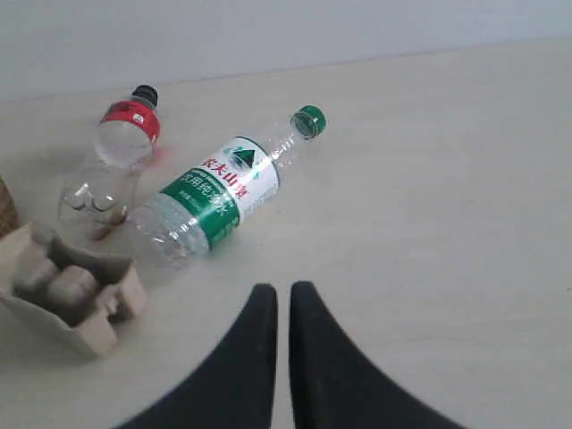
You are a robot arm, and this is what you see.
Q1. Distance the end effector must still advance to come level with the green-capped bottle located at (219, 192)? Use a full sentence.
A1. To be level with the green-capped bottle located at (219, 192), the gripper must still advance 9.2 in.

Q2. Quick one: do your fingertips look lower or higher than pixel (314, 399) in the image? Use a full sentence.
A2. The fingertips are higher in the image.

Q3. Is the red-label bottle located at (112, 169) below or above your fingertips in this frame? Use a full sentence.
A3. The red-label bottle located at (112, 169) appears above the fingertips in the frame.

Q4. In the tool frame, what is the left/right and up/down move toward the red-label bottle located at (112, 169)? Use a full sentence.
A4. Aligning the claw with the red-label bottle located at (112, 169) in the end effector's frame takes 6.8 in to the left and 2.4 in down.

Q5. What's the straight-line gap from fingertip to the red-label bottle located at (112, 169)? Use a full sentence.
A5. Distance from the claw tips to the red-label bottle located at (112, 169) is estimated at 15.1 in.

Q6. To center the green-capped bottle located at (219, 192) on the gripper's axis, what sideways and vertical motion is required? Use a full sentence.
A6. In gripper coordinates, pointing the fingers straight at the green-capped bottle located at (219, 192) calls for a shift of 2.0 in to the left and 1.9 in down.

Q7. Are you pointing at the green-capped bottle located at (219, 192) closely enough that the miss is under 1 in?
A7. Nope.

